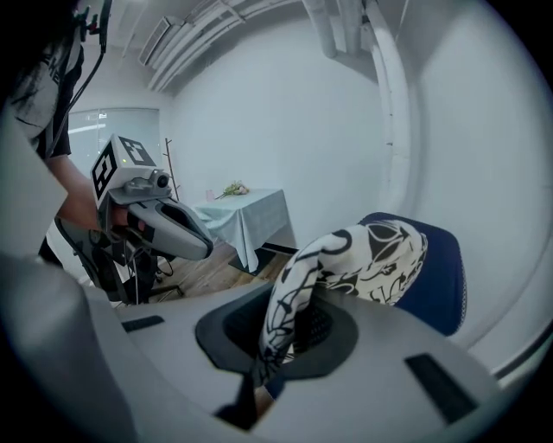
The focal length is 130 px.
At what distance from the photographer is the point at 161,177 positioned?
137mm

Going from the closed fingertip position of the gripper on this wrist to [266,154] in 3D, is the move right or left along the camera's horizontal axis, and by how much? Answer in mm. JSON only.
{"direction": "left", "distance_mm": 115}

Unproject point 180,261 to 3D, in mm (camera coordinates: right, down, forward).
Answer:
(-1267, 557, 1393)

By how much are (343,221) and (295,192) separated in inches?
20.70

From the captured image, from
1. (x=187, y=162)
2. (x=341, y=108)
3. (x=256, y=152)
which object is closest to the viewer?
(x=341, y=108)

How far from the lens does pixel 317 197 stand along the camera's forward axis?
1.15 metres

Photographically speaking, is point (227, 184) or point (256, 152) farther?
point (227, 184)

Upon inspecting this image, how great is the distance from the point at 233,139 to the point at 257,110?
424 mm

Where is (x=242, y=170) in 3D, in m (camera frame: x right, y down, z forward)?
(-0.412, -0.546, 1.392)

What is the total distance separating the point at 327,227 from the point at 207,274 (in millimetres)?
1324

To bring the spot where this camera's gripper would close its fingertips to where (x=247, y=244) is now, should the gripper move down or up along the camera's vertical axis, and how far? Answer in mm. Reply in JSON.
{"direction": "down", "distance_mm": 117}

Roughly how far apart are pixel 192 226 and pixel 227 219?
733mm

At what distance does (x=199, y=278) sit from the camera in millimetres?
1165

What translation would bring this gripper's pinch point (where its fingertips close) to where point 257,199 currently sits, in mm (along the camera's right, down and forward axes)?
(-151, -196, 859)

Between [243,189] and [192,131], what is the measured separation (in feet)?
4.82

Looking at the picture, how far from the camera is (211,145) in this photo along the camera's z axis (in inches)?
57.72

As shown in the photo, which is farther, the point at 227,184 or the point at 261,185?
the point at 227,184

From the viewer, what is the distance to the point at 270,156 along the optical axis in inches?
47.21

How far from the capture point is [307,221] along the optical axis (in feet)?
4.21

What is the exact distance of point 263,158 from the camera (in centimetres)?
123.8

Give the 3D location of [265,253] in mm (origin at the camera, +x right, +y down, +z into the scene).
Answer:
(-160, 422, 1545)

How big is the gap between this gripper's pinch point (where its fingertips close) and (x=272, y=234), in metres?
1.04

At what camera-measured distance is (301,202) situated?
48.77 inches

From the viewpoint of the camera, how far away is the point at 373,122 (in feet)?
2.39

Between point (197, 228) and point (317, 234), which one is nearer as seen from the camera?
point (197, 228)

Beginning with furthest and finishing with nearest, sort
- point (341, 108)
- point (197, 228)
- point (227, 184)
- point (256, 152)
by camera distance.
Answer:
point (227, 184), point (256, 152), point (341, 108), point (197, 228)

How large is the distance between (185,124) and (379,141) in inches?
101.91
